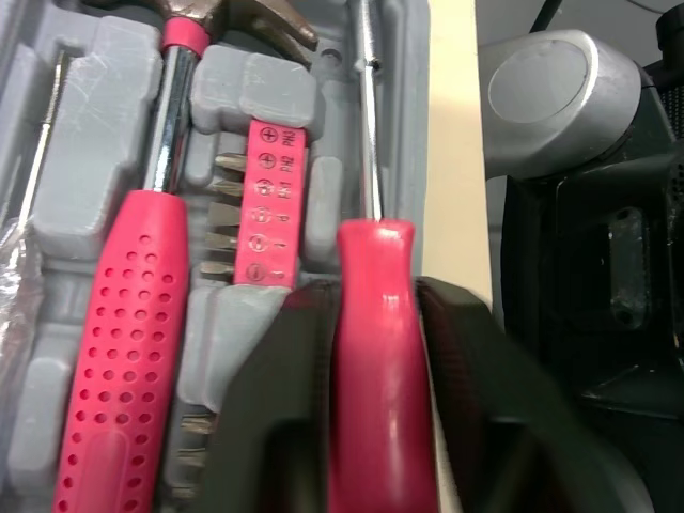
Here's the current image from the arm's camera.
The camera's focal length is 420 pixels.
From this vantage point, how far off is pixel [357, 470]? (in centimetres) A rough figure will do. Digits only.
8

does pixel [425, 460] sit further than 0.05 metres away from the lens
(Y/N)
Y.

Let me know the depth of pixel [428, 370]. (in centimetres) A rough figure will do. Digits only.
9

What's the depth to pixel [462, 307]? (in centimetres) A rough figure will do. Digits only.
8

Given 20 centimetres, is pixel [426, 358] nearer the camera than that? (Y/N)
Y.

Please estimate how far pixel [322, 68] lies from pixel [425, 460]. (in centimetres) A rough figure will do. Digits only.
12

